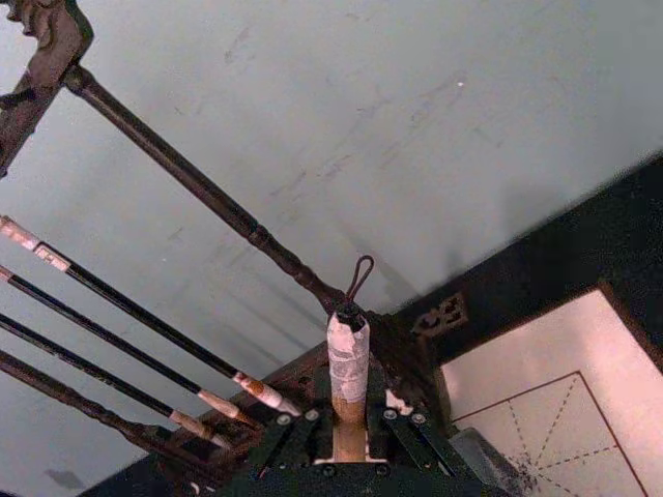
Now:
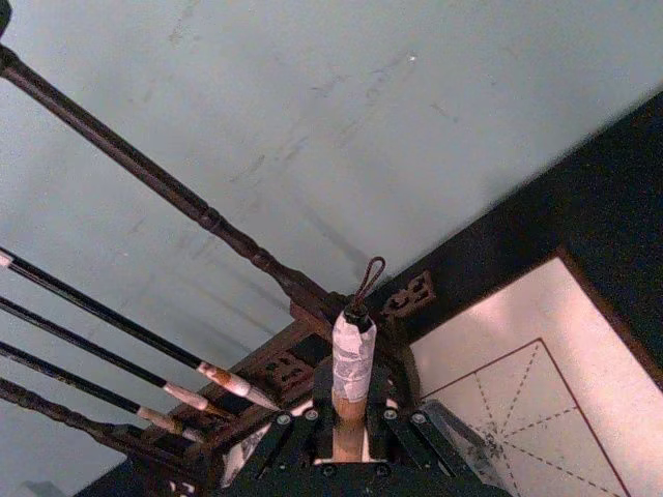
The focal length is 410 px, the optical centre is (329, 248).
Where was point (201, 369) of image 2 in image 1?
[236, 378]
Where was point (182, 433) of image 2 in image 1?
[211, 438]
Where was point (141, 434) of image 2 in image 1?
[170, 436]
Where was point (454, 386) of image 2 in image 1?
[486, 412]
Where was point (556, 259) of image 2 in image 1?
[597, 292]
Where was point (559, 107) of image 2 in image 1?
[605, 137]
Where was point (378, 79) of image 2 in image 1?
[424, 103]
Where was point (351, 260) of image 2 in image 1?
[385, 278]
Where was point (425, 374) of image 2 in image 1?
[456, 397]
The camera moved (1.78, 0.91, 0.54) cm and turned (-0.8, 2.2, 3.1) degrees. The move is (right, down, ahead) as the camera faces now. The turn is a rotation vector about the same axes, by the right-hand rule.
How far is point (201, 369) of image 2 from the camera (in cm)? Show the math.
In image 1: (236, 378)
Lens distortion: small
Without the rotation = (236, 378) rotated by (0.8, -2.2, -3.1) degrees = (227, 378)
Shift in x = 227 - 201 = 26 px
Pixels from centre = 227 - 329 = -102 px
Depth = (focal length × move right - pixels from centre × move ahead) / shift = (410 × 1.78 - (-102) × 0.54) / 26 = (729.8 - (-55.08)) / 26 = 784.88 / 26 = 30.2 cm
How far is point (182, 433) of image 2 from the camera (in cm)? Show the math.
In image 1: (211, 438)
Lens distortion: small
Without the rotation = (211, 438) rotated by (0.8, -2.2, -3.1) degrees = (205, 440)
Shift in x = 205 - 182 = 23 px
Pixels from centre = 205 - 329 = -124 px
Depth = (focal length × move right - pixels from centre × move ahead) / shift = (410 × 1.78 - (-124) × 0.54) / 23 = (729.8 - (-66.96)) / 23 = 796.76 / 23 = 34.6 cm
